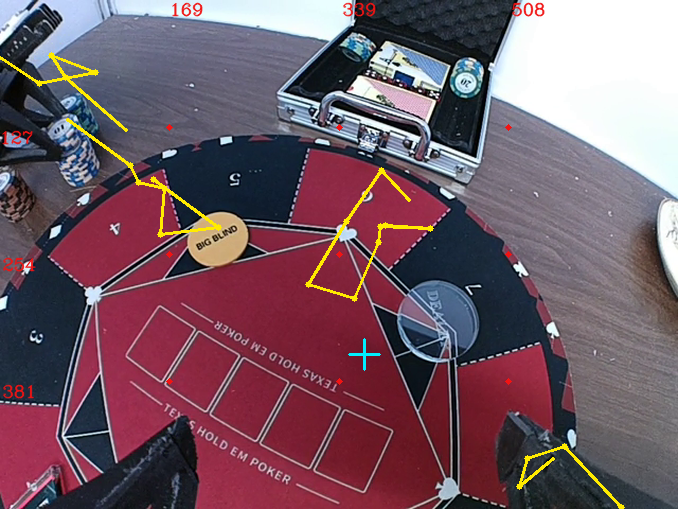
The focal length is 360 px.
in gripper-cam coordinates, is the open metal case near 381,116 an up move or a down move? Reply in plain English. Looks like up.
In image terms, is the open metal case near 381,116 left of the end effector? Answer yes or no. no
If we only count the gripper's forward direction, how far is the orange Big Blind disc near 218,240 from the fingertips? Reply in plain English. Around 18.3 centimeters forward.
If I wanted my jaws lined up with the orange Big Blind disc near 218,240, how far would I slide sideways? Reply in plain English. 9.8 centimeters to the left, approximately.
